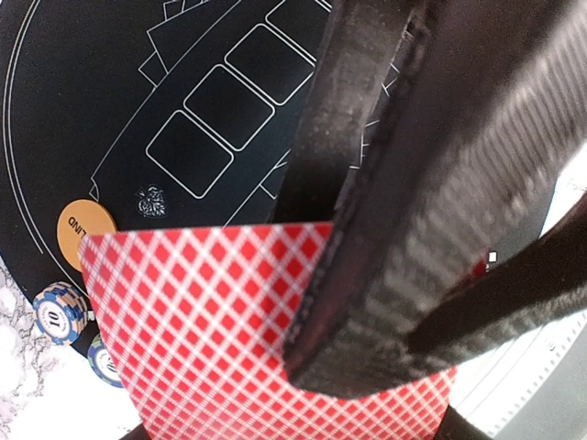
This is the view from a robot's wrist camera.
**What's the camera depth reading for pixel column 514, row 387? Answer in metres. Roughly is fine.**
0.24 m

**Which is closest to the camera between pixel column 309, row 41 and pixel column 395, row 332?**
Pixel column 395, row 332

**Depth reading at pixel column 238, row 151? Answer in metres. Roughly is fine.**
0.17 m

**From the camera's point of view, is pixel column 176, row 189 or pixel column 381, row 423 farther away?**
Pixel column 176, row 189

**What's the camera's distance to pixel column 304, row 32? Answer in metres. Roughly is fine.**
0.16 m

